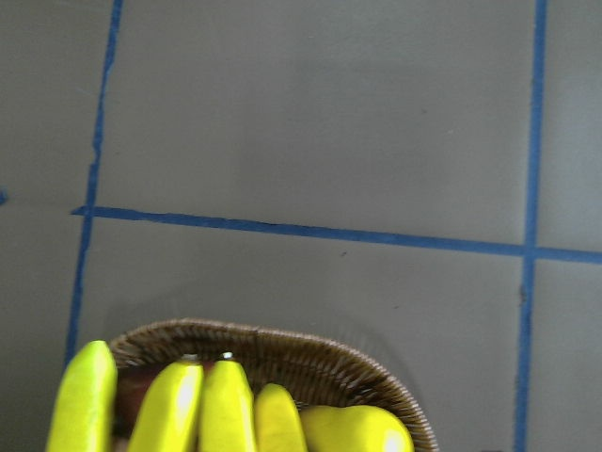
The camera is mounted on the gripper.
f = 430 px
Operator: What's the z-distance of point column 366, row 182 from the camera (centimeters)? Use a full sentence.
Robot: The range from the camera to point column 366, row 182 is 39.3cm.
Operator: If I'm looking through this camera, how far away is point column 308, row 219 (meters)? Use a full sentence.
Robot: The depth of point column 308, row 219 is 0.394m.
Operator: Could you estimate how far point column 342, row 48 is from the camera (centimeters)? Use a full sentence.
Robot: In this image, the depth of point column 342, row 48 is roughly 40.5cm.
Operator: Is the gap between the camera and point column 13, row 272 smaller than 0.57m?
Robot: yep
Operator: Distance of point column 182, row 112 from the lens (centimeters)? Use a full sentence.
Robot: From the lens, point column 182, row 112 is about 41.3cm away.
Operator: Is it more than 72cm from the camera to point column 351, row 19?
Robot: nope
